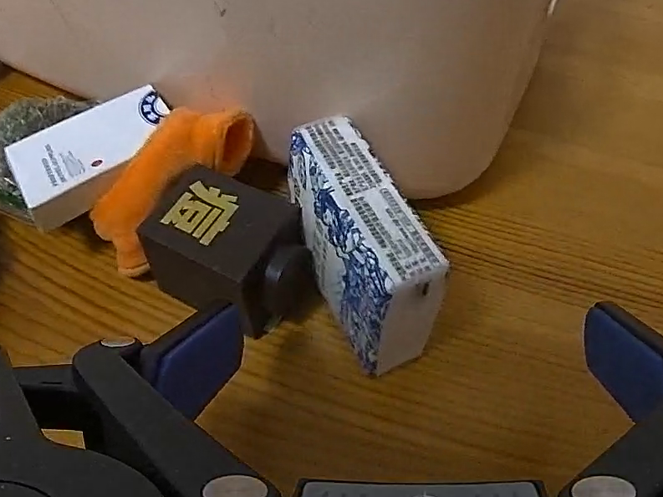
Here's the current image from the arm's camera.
The blue-patterned box, length end to end? Tell me briefly.
I'd guess 0.072m.
